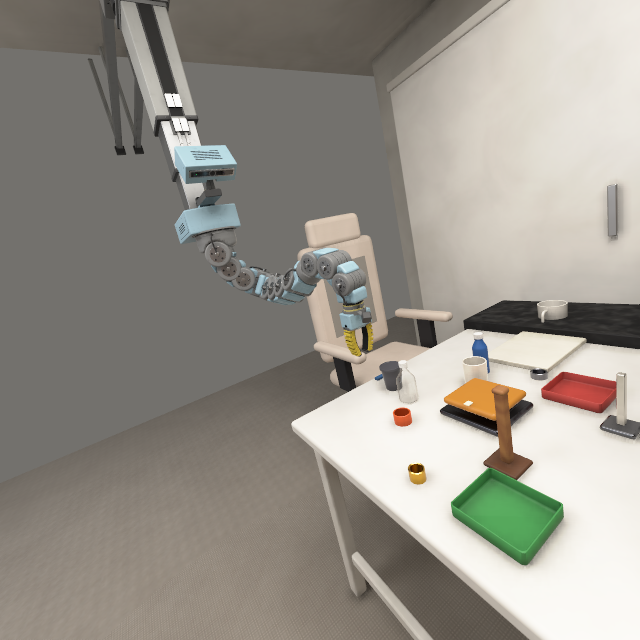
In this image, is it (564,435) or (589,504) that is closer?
(589,504)

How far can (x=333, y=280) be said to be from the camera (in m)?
0.886

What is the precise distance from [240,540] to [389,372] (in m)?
1.193

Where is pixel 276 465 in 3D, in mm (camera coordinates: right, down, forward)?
(-279, 935, 2005)

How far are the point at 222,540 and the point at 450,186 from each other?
7.365 ft

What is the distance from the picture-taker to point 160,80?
1151 millimetres

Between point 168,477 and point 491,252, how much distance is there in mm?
2493

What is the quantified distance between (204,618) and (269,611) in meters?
0.265

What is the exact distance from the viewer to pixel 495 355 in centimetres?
111.3

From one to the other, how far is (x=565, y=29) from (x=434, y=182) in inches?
30.44

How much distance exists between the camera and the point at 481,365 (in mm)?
942

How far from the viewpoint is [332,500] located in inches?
41.82

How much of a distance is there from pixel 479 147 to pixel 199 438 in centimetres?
275.5

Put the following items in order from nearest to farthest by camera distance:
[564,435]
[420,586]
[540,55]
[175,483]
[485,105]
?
[564,435] → [420,586] → [540,55] → [485,105] → [175,483]

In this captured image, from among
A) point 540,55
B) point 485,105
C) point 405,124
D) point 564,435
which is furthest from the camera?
point 405,124

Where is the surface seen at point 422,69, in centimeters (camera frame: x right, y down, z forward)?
(56.4, -137.9, 171.8)

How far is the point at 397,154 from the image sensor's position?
2.636 metres

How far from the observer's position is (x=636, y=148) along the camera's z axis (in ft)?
3.766

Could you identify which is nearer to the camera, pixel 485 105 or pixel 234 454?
pixel 485 105

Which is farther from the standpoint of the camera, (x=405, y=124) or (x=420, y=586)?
(x=405, y=124)

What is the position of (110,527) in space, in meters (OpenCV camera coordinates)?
(-1.214, 1.202, 1.808)

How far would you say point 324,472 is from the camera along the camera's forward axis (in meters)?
1.037

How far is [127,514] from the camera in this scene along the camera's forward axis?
188.0 cm
